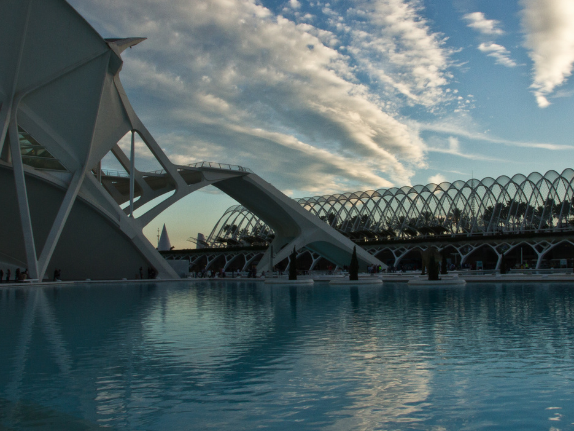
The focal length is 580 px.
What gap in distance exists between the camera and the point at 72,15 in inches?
1184

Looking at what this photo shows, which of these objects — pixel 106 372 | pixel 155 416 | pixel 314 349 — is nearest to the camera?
pixel 155 416

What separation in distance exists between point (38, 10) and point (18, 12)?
3.44ft

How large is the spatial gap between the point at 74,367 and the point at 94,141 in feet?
102

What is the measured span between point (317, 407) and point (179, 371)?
244 centimetres

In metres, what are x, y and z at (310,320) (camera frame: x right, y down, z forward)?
(0.54, 2.23, 12.50)

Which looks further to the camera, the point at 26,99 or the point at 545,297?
the point at 26,99

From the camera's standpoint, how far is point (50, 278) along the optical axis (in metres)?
38.9

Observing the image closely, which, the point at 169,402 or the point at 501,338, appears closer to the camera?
the point at 169,402

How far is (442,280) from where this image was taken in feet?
90.0

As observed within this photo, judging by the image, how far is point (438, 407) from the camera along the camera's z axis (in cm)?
489

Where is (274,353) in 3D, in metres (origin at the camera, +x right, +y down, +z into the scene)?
(-0.14, 1.86, 8.01)

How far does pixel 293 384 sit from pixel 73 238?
116ft

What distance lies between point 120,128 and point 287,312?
93.5 feet

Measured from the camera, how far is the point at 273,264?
52164 millimetres

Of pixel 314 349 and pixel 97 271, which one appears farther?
pixel 97 271

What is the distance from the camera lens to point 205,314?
14.8m

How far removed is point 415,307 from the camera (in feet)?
51.3

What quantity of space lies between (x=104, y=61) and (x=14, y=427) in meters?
31.2

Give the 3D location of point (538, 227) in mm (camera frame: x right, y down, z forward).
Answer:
(29233, 1490, 64352)

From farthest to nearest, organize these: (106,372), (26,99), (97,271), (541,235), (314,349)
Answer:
(541,235) → (97,271) → (26,99) → (314,349) → (106,372)

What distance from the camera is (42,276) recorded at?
31.7 m

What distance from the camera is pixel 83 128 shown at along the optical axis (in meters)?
34.6
